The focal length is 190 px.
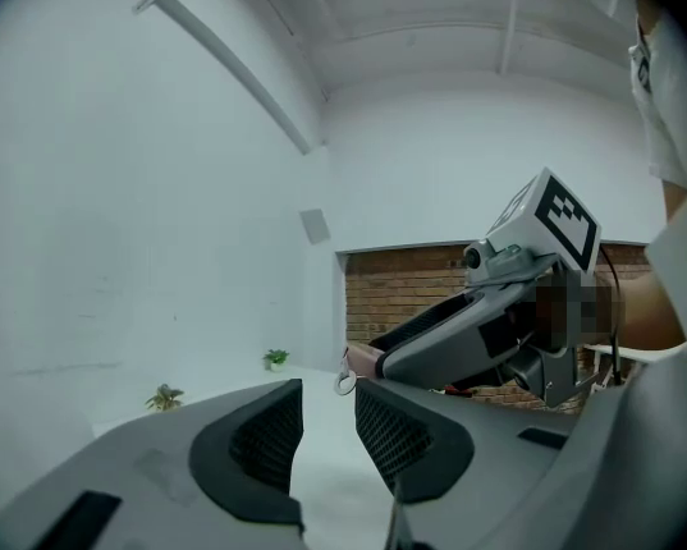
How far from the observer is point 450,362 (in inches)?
3.62

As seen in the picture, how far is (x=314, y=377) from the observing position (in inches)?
28.00

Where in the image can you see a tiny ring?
[347,372]

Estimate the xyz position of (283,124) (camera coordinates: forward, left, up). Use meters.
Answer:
(0.951, 0.331, 0.892)

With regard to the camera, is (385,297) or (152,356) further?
(385,297)

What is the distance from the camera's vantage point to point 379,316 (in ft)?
4.109

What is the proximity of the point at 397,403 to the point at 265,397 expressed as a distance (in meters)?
0.055

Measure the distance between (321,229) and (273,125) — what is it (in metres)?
0.674

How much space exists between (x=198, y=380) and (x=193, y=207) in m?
0.548

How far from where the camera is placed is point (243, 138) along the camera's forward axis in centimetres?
69.5

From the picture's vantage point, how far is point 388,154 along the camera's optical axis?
121.5 cm

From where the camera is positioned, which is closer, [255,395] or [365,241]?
[255,395]

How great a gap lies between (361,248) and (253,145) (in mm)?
807

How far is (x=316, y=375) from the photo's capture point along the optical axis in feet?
2.445

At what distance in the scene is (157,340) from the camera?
356 mm

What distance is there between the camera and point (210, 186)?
550mm

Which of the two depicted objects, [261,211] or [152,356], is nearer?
[152,356]

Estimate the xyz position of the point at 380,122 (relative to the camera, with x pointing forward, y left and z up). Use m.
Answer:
(1.272, -0.302, 1.164)
